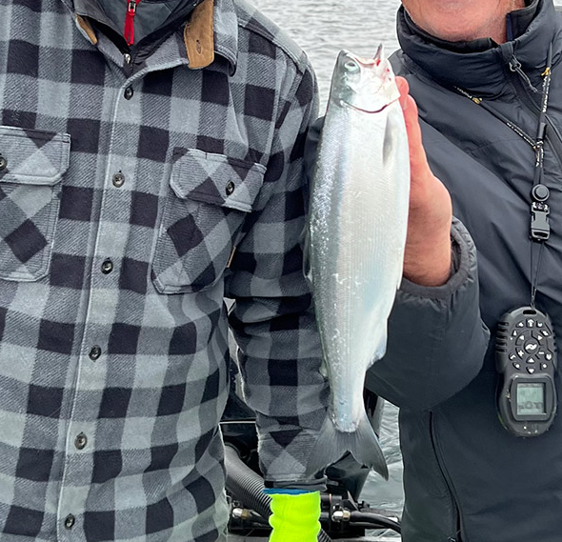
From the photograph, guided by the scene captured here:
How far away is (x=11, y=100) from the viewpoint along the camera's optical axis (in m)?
2.22

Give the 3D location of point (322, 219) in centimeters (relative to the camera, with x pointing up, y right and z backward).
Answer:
(11, 8, -197)

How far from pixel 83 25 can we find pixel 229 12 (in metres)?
0.38

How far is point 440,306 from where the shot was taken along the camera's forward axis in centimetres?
208

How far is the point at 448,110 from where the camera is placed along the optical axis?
2498mm

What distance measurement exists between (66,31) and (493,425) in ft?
4.67

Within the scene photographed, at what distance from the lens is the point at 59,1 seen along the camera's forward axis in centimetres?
228

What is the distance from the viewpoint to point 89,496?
2.35m

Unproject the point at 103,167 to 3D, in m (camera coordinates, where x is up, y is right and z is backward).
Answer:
(0.25, -0.42, -2.28)

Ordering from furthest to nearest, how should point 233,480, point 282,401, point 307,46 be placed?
point 307,46 > point 233,480 > point 282,401

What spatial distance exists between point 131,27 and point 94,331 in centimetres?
73

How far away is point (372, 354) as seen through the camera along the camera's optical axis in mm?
2022

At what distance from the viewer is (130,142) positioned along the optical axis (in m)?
2.29

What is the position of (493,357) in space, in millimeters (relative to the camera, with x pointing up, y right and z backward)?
(-207, 515, -2365)

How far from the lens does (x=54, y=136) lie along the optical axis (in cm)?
225

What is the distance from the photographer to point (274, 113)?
2447 millimetres

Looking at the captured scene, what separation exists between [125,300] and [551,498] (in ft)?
3.74

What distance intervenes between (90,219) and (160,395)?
46 centimetres

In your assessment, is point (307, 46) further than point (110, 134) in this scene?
Yes

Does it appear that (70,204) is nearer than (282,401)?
Yes

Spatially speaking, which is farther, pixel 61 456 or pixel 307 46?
pixel 307 46

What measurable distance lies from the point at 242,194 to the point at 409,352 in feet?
1.90

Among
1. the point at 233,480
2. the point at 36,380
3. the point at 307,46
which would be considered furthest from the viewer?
the point at 307,46
